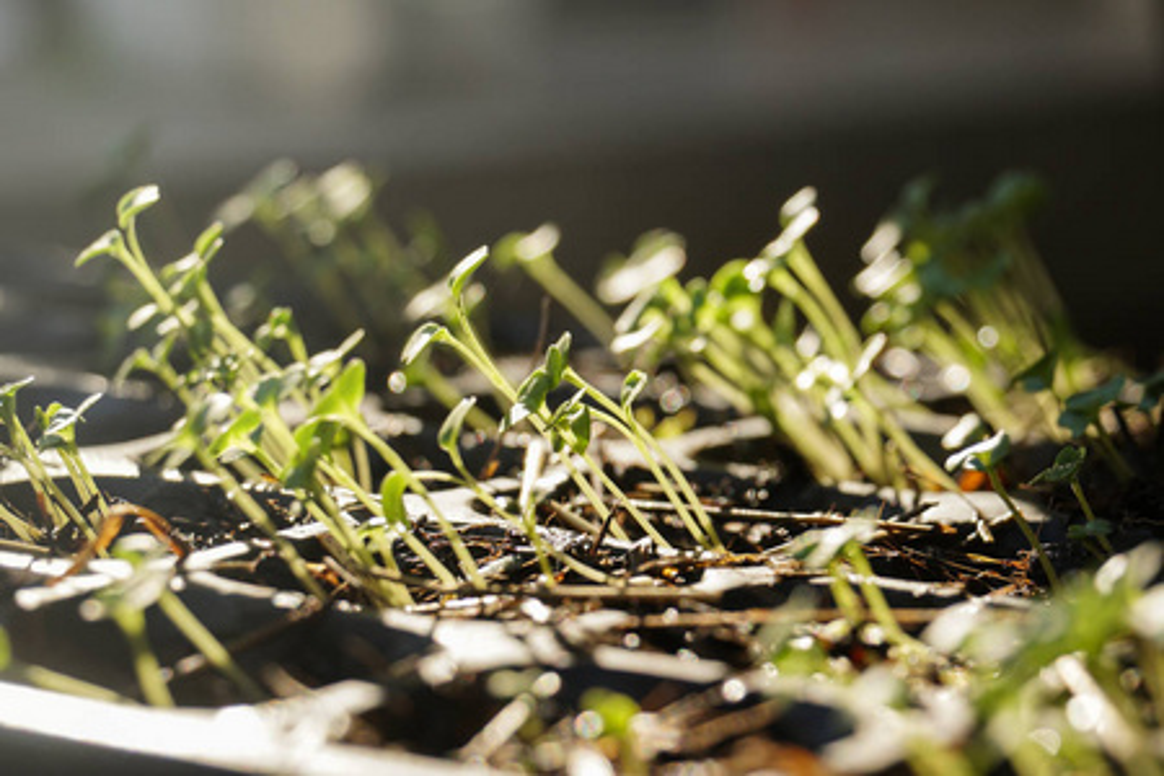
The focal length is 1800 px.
In this picture, how far from the camera is the microgreen near (989, 466)?
17.1 cm

In this picture, how far from the camera is point (278, 647)?
16.6 cm

In this picture, how far from the camera is point (901, 309)?
22.3 cm

